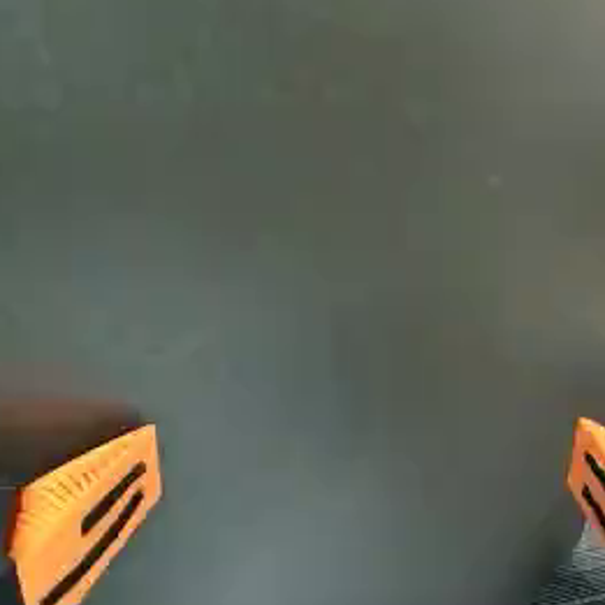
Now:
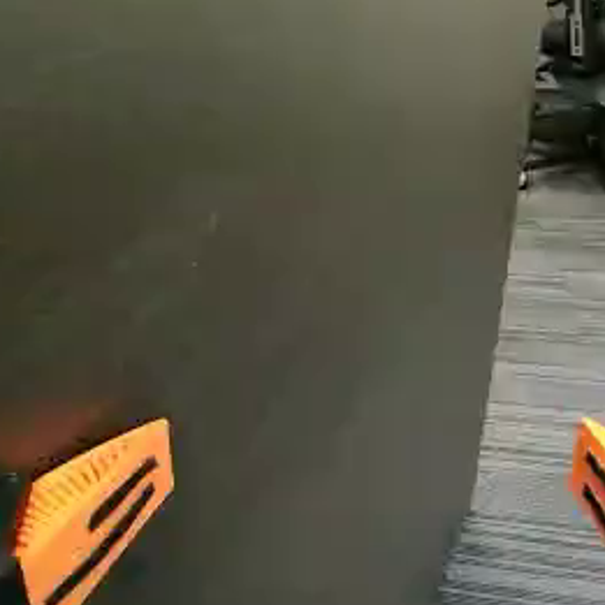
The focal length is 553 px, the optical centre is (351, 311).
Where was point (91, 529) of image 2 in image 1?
on the gripper
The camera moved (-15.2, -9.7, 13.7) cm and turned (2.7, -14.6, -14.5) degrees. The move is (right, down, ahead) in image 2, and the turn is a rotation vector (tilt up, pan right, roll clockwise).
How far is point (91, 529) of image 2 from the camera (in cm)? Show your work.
In image 1: it moves with the camera, so can't triangulate
Depth by eye ≈ 14.8 cm
